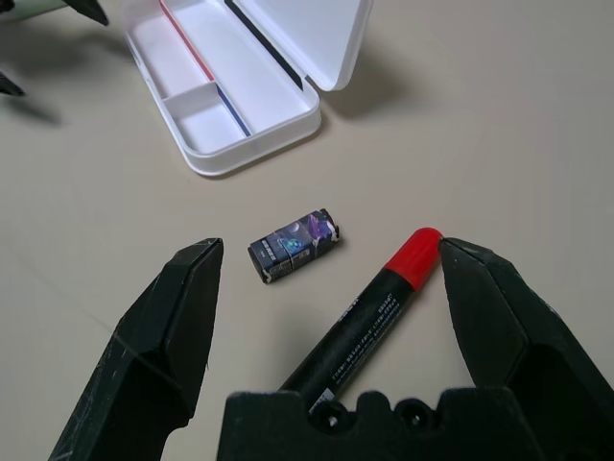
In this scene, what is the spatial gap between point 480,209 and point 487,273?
4.29 inches

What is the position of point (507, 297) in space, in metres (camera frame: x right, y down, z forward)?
(0.046, 0.015, 0.084)

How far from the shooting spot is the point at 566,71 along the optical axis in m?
0.24

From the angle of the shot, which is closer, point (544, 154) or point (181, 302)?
point (181, 302)

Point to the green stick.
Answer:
[34,7]

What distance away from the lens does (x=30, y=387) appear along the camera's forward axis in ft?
0.50

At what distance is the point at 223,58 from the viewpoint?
0.26 m

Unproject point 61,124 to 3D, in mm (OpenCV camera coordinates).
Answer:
(-148, -66, 233)

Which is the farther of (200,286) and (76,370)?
(76,370)

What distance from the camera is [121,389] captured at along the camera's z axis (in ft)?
0.22

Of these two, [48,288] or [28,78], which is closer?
[48,288]

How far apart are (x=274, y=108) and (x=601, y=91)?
201 mm

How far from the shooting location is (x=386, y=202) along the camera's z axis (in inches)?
7.61

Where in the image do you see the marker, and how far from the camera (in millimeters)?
(369, 313), 148 millimeters

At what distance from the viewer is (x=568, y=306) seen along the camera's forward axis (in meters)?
0.16

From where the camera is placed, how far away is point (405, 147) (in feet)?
0.70

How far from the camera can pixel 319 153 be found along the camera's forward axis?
0.21 metres

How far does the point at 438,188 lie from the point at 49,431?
0.20m
